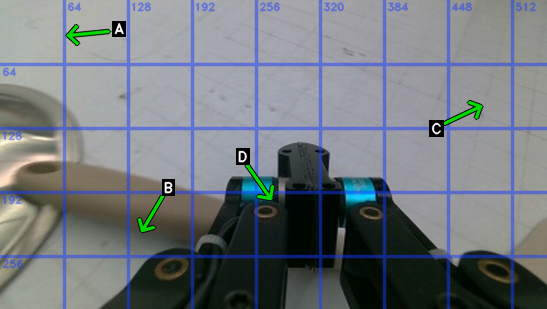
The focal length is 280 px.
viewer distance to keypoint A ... 19.9 centimeters
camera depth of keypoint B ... 12.0 centimeters
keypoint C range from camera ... 16.4 centimeters
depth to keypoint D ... 7.7 centimeters
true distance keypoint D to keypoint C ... 15.7 centimeters
